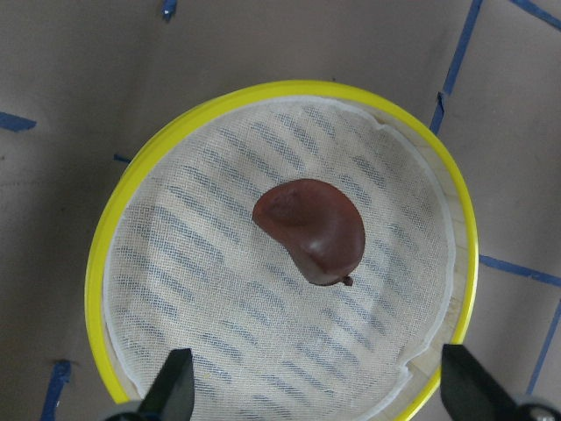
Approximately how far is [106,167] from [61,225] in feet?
0.167

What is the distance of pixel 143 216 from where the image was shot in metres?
0.211

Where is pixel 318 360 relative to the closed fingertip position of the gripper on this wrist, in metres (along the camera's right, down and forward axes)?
(0.011, 0.039, 0.106)

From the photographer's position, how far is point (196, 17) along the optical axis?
288 mm

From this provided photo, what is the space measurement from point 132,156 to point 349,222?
16.1 centimetres

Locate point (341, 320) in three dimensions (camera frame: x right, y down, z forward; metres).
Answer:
(0.039, 0.071, 0.268)

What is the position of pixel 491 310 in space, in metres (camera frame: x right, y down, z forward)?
(0.218, 0.103, 0.424)

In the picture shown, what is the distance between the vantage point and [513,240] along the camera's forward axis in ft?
1.367

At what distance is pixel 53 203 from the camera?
0.921 feet

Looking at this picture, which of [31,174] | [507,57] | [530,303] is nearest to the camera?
[31,174]

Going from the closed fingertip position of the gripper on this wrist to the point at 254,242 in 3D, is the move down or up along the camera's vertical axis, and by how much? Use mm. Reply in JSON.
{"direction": "up", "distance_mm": 40}

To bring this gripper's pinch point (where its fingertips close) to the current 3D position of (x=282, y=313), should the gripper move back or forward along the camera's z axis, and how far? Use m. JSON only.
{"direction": "forward", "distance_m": 0.093}

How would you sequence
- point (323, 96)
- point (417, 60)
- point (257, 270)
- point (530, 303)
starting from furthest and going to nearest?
point (530, 303) → point (417, 60) → point (257, 270) → point (323, 96)

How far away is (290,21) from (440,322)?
0.242m

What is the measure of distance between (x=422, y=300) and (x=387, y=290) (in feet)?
0.084

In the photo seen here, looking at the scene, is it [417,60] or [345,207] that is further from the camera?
[417,60]

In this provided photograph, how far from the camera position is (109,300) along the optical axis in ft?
0.673

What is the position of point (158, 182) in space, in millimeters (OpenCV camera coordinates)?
(-64, -15, 209)

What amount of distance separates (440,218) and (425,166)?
37 millimetres

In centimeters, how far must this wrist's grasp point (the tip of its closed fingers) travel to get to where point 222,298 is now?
9.1

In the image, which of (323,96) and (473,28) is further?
(473,28)

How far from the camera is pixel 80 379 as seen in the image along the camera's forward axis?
0.306 meters

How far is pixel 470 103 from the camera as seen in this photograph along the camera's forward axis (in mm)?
372

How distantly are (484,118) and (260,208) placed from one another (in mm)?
263

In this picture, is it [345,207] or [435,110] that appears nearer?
[345,207]

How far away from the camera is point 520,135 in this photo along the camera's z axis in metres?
0.396

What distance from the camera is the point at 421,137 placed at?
0.745 feet
